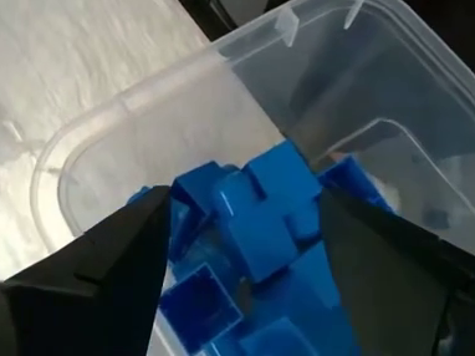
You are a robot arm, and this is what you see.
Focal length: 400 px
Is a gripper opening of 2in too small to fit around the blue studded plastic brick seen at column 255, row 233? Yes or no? no
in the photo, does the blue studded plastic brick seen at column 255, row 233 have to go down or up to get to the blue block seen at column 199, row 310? down
